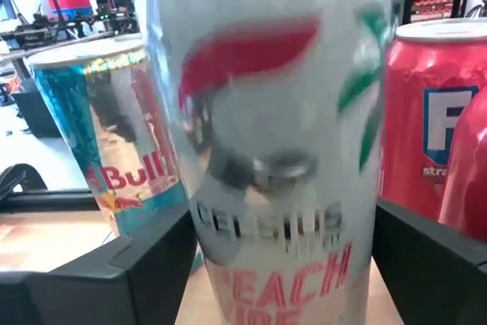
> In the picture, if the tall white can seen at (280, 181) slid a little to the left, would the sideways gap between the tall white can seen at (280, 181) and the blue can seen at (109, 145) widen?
no
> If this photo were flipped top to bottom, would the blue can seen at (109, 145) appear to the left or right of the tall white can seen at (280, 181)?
left
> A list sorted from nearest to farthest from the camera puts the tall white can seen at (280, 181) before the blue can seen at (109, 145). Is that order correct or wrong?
correct
